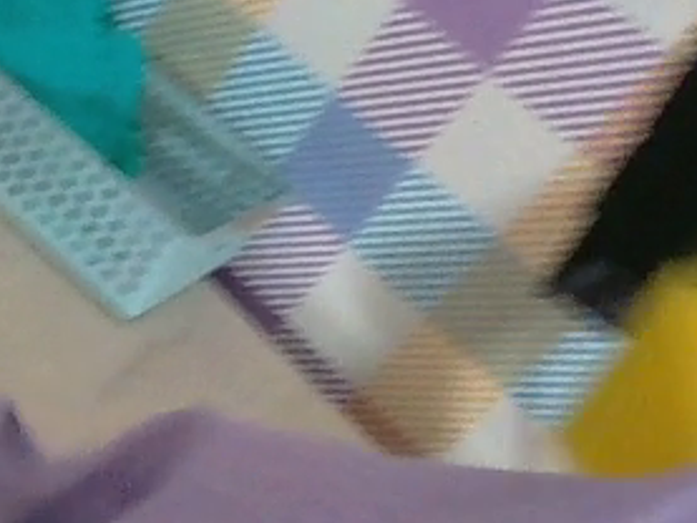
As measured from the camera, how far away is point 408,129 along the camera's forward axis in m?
0.801

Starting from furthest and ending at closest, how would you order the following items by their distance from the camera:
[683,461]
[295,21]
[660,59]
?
[295,21] > [660,59] > [683,461]

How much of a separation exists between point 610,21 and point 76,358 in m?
0.441

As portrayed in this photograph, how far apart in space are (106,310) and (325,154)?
24.8 cm

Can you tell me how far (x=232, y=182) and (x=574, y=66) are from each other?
27.9cm

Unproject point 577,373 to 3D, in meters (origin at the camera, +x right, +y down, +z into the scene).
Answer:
(0.172, 0.087, 0.782)

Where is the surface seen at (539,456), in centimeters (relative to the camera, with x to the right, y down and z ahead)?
(14.9, 15.5, 80.1)

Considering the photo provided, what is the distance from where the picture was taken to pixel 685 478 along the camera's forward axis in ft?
0.337

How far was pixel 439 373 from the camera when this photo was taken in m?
0.819

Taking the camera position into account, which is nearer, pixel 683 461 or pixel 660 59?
pixel 683 461

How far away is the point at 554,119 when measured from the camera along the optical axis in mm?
763

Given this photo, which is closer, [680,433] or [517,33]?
[680,433]

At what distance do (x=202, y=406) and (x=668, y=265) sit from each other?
49.9cm

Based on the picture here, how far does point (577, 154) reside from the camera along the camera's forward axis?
76.0cm

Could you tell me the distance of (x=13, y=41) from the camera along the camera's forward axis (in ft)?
2.204

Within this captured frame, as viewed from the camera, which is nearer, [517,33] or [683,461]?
[683,461]

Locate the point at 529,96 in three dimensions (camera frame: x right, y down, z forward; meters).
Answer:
(0.131, -0.120, 0.767)

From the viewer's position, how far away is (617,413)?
0.133 metres

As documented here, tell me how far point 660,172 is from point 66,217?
53.3 cm

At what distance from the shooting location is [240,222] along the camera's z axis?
2.338ft

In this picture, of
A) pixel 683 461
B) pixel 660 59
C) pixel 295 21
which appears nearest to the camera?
pixel 683 461

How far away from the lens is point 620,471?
5.06 inches

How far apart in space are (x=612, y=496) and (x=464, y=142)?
0.702 m
